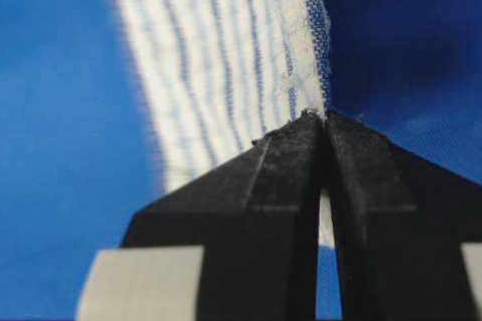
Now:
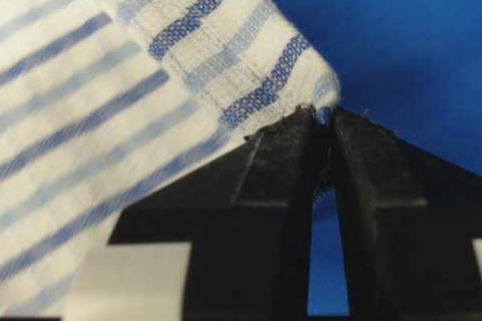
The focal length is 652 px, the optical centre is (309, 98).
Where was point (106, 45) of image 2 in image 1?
out of view
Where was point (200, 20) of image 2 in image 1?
out of view
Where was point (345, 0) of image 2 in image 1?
out of view
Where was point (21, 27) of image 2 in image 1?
out of view
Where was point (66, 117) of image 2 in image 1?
out of view
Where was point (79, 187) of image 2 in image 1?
out of view
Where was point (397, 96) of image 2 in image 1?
out of view
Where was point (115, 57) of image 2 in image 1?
out of view
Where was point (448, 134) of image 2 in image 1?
out of view
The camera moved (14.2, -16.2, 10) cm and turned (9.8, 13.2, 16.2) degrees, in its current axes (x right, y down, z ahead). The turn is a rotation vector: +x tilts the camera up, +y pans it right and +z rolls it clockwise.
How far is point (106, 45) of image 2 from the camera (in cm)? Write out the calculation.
Match in image 1: out of view, so can't triangulate
Depth by eye: about 19.2 cm
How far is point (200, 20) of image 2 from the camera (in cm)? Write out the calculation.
Match in image 1: out of view, so can't triangulate
Depth by eye: about 18.2 cm
